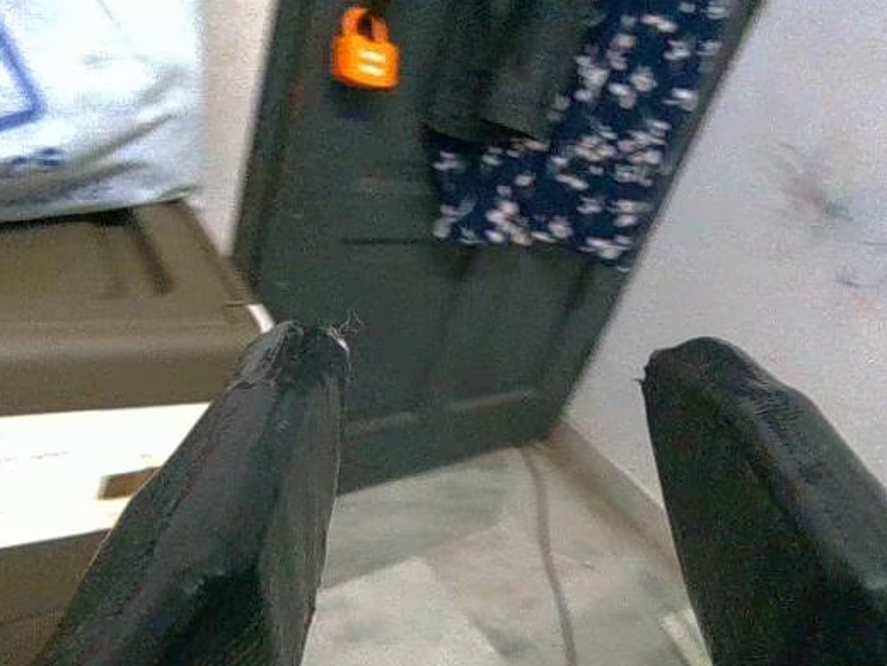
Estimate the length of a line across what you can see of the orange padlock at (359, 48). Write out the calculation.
True size ~ 7.0 cm
Opposite edges: (331, 48), (396, 48)
Size in the image = 396 - 331 = 65 px
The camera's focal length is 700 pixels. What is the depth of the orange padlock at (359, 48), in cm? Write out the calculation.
Distance from the camera = focal length * true size / size in the image = 700 * 7.0 / 65 = 75.4 cm
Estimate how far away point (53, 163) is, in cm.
30.9
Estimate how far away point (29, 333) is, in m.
0.26
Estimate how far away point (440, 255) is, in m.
1.02
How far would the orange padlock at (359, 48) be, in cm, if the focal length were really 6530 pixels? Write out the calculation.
Distance from the camera = focal length * true size / size in the image = 6530 * 7.0 / 65 = 703.2 cm
